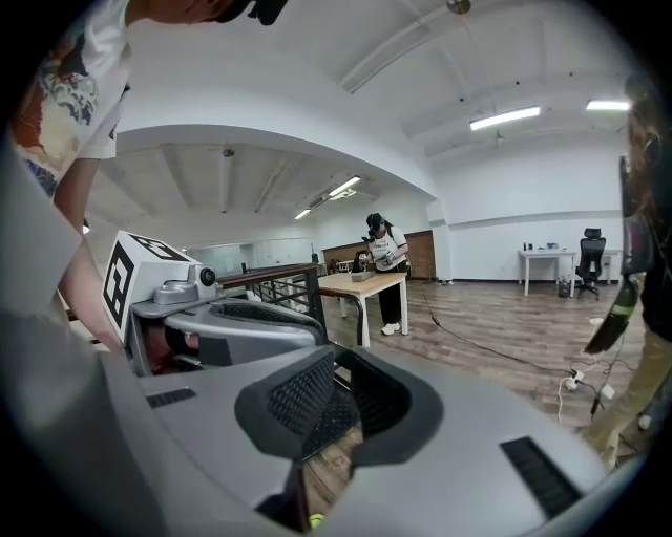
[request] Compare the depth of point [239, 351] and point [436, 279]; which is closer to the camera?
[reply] Point [239, 351]
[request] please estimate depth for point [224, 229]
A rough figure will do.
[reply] 5.3m
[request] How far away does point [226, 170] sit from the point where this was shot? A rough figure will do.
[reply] 3.0m
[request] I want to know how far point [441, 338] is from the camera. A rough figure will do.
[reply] 1.5m
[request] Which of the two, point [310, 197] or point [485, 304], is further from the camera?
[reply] Point [310, 197]
